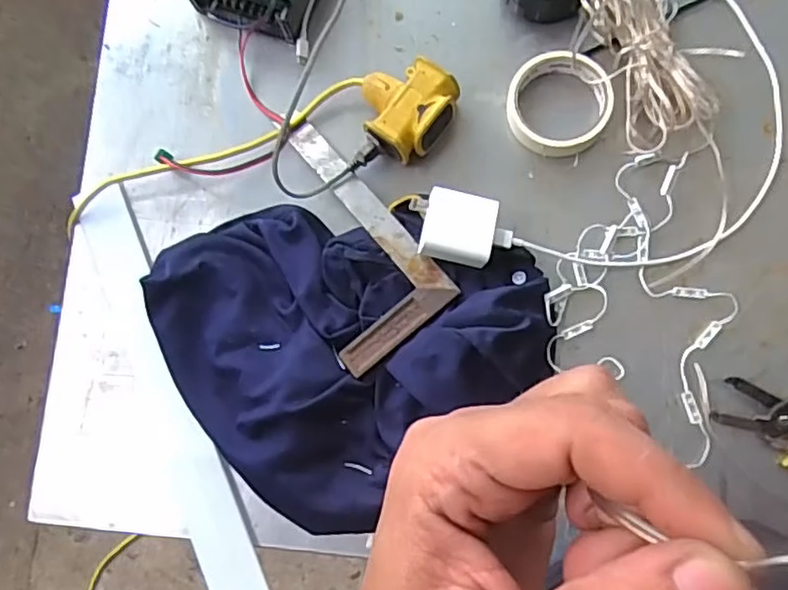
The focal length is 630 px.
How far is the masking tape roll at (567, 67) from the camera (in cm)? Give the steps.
Endpoints: (505, 103), (614, 103)
Actual span ≈ 9.6 cm
Apparent span = 614 − 505 = 109 px
Distance from the camera = focal length × actual span ÷ apparent span = 630 × 9.6 ÷ 109 = 55.5 cm
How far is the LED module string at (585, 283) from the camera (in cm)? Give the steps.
Endpoints: (639, 155), (698, 467)
Actual span ≈ 26.5 cm
Apparent span = √((698 − 639)² + (467 − 155)²) = 318 px
Distance from the camera = focal length × actual span ÷ apparent span = 630 × 26.5 ÷ 318 = 52.5 cm
